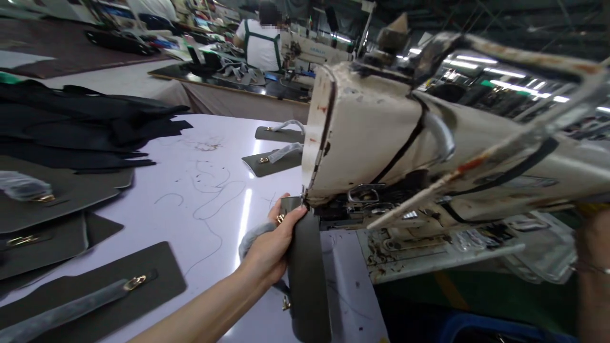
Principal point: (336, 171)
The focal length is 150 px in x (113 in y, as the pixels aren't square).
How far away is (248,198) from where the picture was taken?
1.242 feet

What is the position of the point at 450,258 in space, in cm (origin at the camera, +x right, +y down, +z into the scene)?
(31.8, 32.2, 41.7)

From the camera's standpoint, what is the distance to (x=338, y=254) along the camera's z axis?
336 millimetres

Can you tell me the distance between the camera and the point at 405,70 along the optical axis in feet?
0.20

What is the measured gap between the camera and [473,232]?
48.6 centimetres

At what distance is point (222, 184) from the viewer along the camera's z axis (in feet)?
1.28

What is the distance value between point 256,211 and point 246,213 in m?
0.02

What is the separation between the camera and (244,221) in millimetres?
340

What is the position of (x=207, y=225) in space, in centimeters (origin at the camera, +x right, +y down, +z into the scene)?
(-27.8, 15.4, 31.9)

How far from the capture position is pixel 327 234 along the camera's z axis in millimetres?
360

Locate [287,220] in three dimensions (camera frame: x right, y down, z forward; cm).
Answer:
(-7.3, 9.5, 22.0)

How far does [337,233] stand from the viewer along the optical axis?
0.37 meters

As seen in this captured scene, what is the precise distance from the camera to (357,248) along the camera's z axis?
0.36 metres
